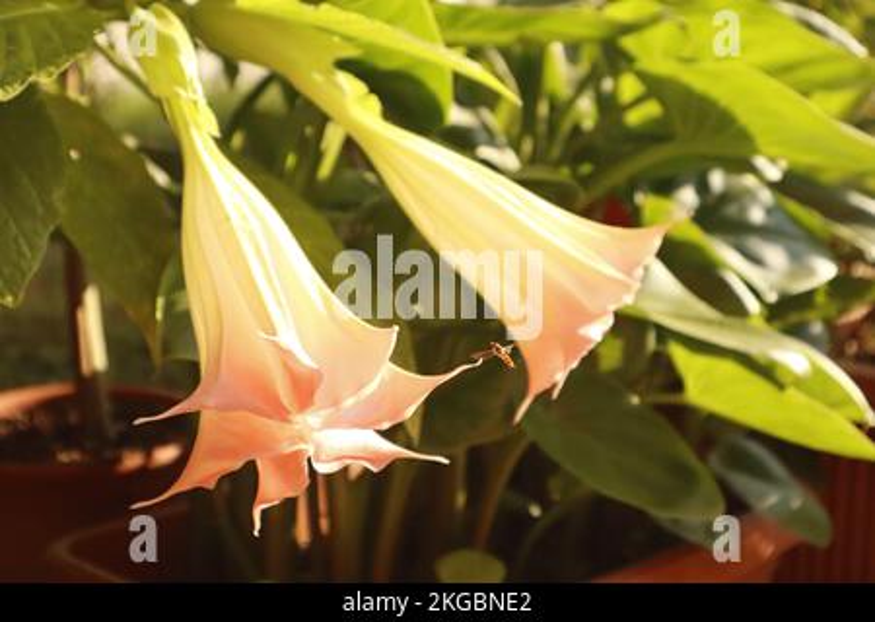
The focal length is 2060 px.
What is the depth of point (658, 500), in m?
1.402
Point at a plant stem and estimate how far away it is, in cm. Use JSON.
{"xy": [88, 352], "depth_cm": 164.9}
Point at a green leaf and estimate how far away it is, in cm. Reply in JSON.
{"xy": [113, 212], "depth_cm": 130.1}
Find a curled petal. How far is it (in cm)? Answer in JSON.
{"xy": [232, 448], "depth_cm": 105.8}
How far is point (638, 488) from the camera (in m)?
1.405
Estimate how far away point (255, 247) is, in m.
1.118
